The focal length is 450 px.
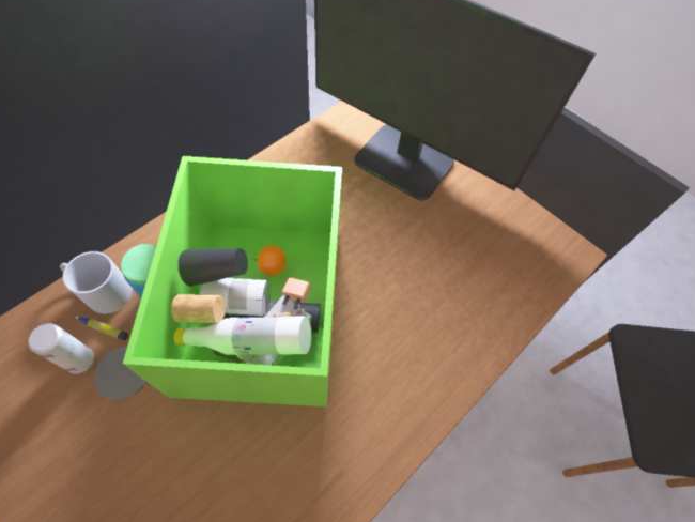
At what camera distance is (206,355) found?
890 mm

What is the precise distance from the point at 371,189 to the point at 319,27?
1.232ft

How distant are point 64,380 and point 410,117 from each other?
89.7cm

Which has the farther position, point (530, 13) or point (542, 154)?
point (530, 13)

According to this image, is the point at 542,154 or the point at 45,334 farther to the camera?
the point at 542,154

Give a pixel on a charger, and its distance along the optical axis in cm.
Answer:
(296, 291), 78.7 cm

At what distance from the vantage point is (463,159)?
1.036 m

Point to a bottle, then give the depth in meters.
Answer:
(251,336), 0.715 meters

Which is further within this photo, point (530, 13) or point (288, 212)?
point (530, 13)

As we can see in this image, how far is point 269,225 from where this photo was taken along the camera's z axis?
40.38 inches

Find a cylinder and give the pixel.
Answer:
(198, 308)

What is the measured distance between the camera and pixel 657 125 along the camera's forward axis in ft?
7.438

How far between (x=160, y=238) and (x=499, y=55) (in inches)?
26.43

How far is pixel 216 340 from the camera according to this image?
28.82 inches

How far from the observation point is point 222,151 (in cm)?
151.7

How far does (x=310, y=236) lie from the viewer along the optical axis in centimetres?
103.8

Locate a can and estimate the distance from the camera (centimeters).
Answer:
[60,349], 77.1 centimeters

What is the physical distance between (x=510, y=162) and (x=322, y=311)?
50.9 centimetres

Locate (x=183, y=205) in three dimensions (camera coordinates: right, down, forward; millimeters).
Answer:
(-306, -102, 844)

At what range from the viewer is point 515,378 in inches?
70.84

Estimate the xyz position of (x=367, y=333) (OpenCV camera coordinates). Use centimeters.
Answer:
(4.1, 15.0, 93.2)
